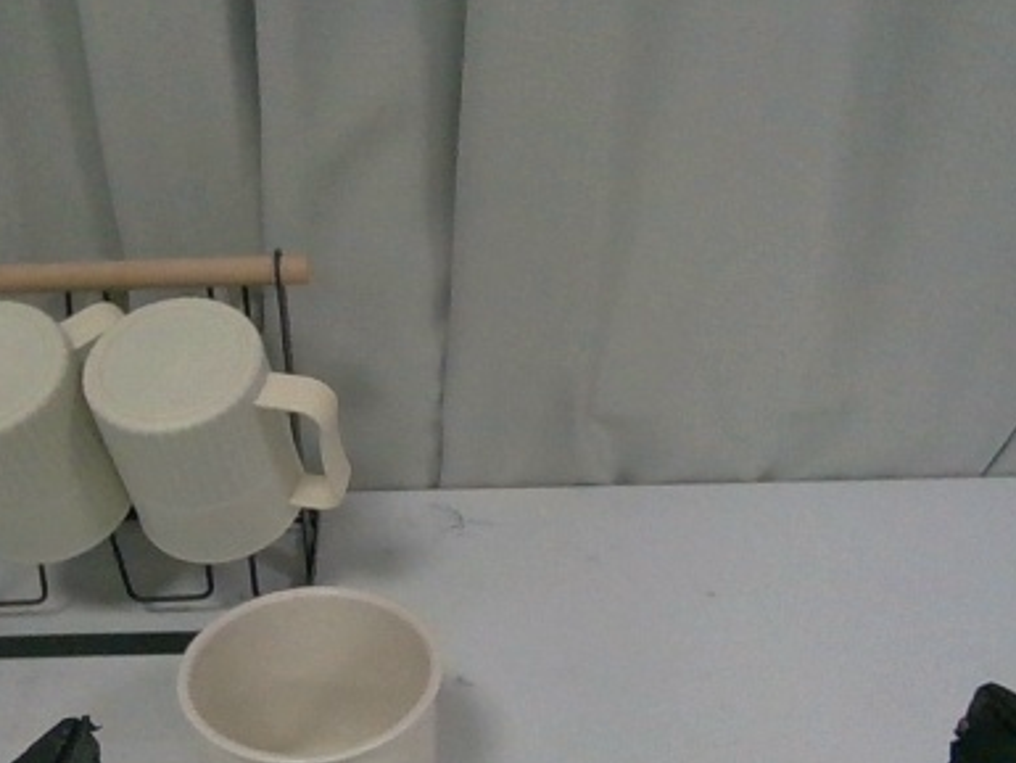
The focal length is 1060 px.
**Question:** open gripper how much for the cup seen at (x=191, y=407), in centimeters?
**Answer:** 8.8

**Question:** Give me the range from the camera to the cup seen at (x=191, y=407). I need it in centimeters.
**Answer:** 41.1

